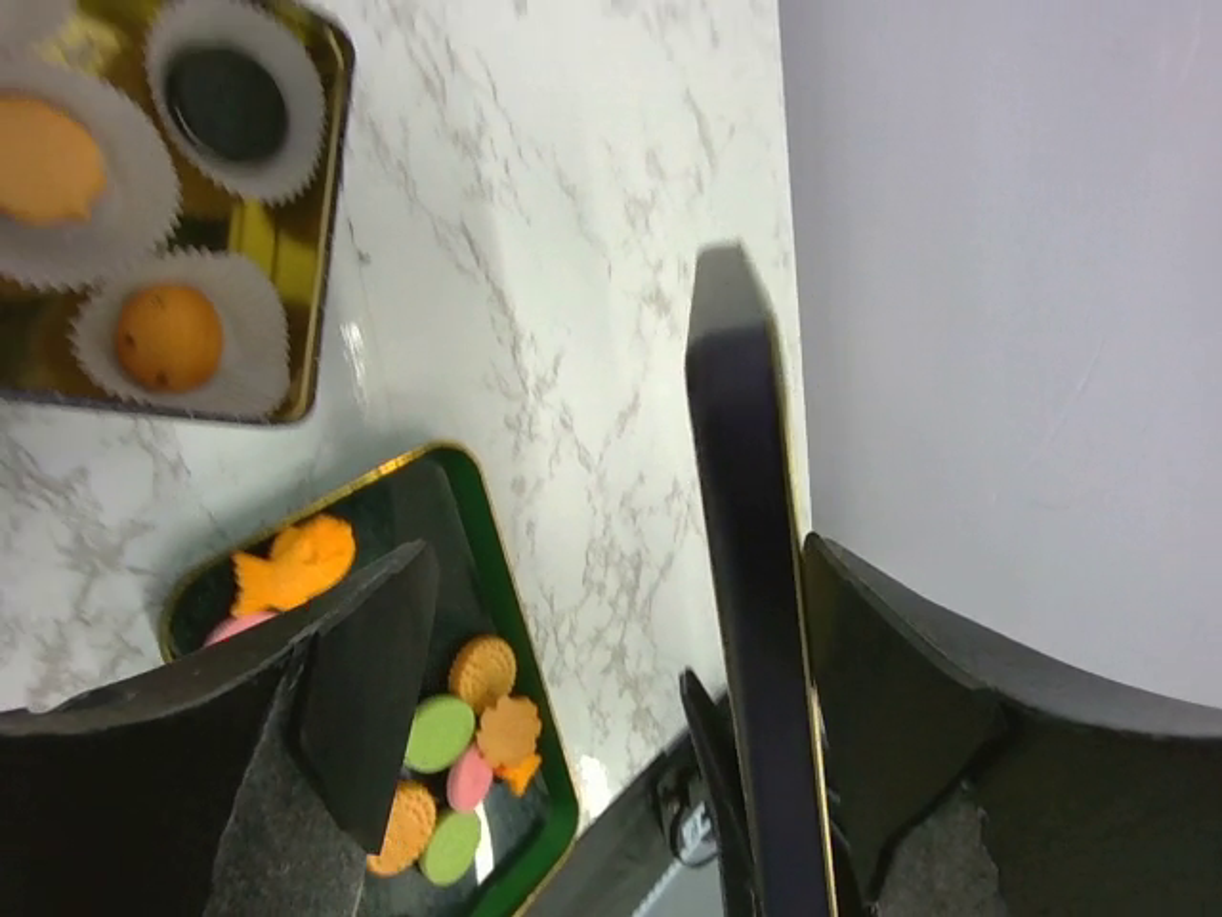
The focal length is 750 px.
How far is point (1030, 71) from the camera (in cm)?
64.3
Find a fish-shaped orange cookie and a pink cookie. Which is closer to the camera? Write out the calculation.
Fish-shaped orange cookie: pixel (312, 558), depth ≈ 35.1 cm
Pink cookie: pixel (468, 784), depth ≈ 44.0 cm
Depths: 35.1 < 44.0
Closer to the camera: fish-shaped orange cookie
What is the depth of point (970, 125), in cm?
68.1
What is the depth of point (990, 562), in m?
0.804
